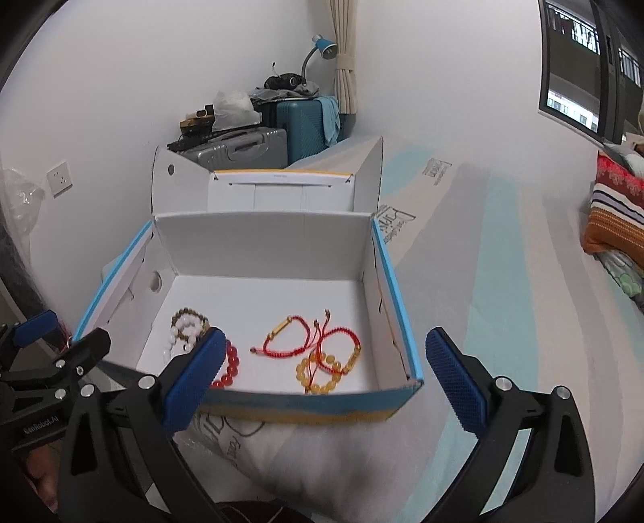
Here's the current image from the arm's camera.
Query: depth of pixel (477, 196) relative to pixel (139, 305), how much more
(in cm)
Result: 50.4 cm.
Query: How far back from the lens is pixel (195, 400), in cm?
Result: Pixel (195, 400) sits about 7.1 cm away.
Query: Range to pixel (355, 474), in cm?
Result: About 18.2 cm.
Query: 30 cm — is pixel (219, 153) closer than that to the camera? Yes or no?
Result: No.
